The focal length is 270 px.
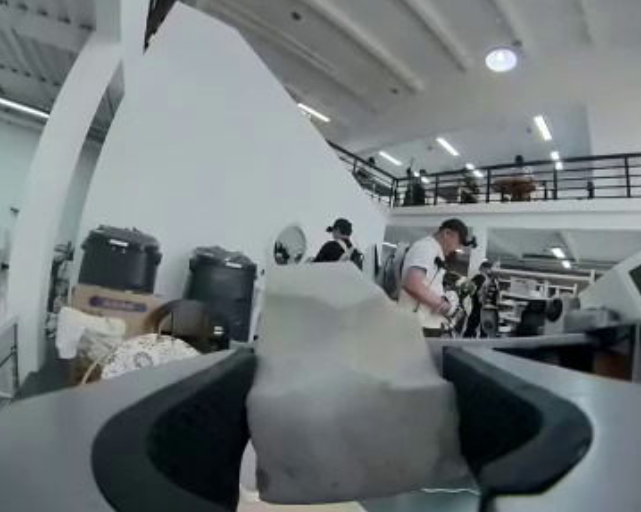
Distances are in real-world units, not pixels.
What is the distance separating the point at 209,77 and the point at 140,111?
2.769ft

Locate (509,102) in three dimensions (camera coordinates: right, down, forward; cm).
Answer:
(396.0, -316.5, 430.5)

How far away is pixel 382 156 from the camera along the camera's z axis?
800.2cm

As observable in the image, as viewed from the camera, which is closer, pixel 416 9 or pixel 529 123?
pixel 416 9

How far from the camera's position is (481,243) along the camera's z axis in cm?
466.0

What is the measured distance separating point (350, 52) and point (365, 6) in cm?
130.7

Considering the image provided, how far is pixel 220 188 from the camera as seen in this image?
2745 millimetres

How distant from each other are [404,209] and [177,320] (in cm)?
542.5

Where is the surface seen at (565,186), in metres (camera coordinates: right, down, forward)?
(4.842, -1.267, 4.015)

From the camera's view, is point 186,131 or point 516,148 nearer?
point 186,131

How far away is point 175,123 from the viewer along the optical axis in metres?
2.393

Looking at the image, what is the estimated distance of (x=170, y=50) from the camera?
2198 mm

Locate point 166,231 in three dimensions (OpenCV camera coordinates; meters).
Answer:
(-1.517, -0.219, 2.495)

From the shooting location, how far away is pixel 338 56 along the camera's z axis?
17.916ft

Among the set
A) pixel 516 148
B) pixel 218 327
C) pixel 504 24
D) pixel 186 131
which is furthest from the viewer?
pixel 516 148

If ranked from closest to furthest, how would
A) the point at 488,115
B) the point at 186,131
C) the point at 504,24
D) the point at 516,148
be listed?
the point at 186,131 < the point at 504,24 < the point at 488,115 < the point at 516,148

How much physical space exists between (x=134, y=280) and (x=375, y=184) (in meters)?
5.820

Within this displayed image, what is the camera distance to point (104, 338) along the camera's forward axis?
107.8 centimetres

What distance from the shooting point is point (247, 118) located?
281.1 centimetres

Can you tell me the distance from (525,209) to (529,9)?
373.8 centimetres

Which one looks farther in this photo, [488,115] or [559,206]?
[488,115]

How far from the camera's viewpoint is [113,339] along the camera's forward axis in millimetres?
1128

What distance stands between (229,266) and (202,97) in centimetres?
187.4
